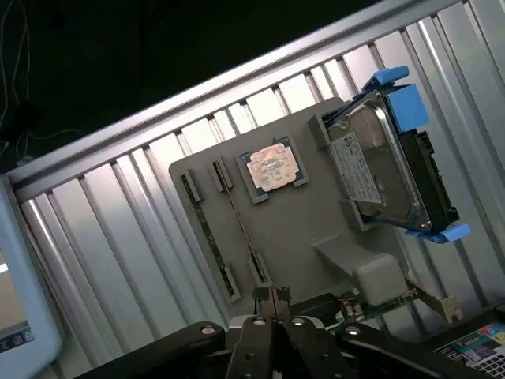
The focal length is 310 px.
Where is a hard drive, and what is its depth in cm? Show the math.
Position in the image: (387, 166)
Endpoints: (360, 98), (411, 229)
Size in the image = sqrt((411 - 360)**2 + (229 - 98)**2) = 141 px
Physical size ~ 10.1 cm
Depth = focal length * physical size / size in the image = 310 * 10.1 / 141 = 22.2 cm
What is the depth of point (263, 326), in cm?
10.2
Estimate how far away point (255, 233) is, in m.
0.339
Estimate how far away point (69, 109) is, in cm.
113.3
